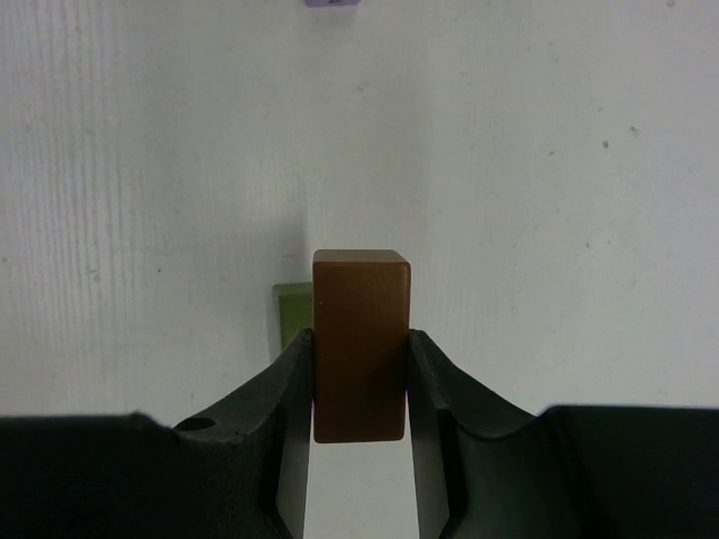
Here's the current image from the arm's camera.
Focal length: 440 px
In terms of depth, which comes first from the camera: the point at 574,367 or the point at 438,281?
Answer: the point at 438,281
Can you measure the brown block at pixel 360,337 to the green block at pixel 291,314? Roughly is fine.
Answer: 11 cm
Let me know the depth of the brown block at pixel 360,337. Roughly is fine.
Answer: 14 cm
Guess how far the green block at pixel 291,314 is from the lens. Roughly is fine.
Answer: 24 cm
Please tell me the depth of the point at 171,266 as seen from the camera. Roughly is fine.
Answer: 22 cm
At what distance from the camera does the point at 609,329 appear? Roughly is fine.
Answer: 32 cm
